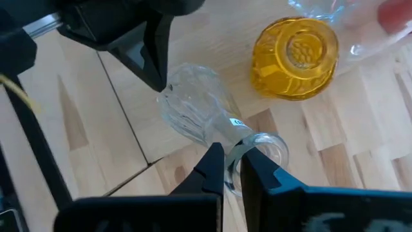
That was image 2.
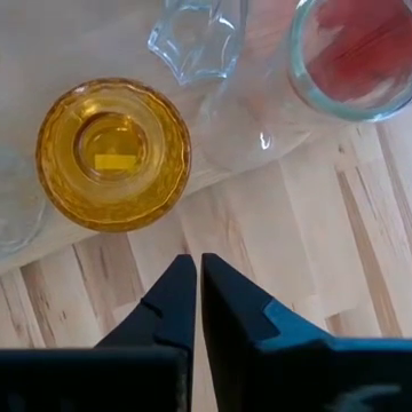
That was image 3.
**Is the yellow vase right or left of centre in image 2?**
right

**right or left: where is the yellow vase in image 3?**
left

